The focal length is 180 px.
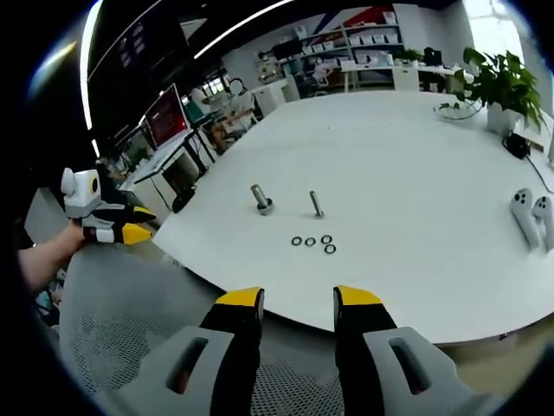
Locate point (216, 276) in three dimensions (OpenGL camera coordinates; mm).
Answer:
(-145, -134, -319)

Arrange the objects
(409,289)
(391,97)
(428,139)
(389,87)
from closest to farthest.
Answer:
(409,289)
(428,139)
(391,97)
(389,87)

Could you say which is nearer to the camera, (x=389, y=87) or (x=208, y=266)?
(x=208, y=266)

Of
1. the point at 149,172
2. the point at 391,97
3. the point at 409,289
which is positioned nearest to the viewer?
the point at 409,289

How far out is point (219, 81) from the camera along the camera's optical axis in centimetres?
424.7

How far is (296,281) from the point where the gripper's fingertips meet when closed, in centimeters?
15.0

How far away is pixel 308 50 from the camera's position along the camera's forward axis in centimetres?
257.7

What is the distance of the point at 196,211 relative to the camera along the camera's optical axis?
0.519 meters

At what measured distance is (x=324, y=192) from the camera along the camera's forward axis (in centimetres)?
38.4

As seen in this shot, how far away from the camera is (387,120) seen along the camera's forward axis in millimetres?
543

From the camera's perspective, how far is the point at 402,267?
220mm

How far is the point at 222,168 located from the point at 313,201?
1.623 feet

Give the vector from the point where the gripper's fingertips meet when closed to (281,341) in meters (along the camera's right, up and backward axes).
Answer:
(-0.025, -0.132, -0.080)

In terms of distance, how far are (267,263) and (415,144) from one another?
1.579ft

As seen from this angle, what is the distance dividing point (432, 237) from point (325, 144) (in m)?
0.410

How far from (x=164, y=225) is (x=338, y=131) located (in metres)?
0.703

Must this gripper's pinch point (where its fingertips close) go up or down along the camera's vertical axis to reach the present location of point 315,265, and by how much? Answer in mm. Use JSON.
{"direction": "down", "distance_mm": 35}

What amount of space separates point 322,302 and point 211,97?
4.040 metres

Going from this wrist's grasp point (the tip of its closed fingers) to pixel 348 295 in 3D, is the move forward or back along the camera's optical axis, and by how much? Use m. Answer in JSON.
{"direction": "back", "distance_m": 0.034}

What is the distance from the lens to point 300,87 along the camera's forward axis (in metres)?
3.665

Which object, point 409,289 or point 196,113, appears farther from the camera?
point 196,113

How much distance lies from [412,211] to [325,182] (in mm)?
202

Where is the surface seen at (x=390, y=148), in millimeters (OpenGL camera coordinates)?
(265, 158, -419)

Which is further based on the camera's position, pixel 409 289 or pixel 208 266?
pixel 208 266

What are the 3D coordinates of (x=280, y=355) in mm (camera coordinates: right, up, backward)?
(-16, -203, -191)

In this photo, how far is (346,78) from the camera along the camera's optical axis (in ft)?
8.072

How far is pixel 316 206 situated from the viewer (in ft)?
1.063
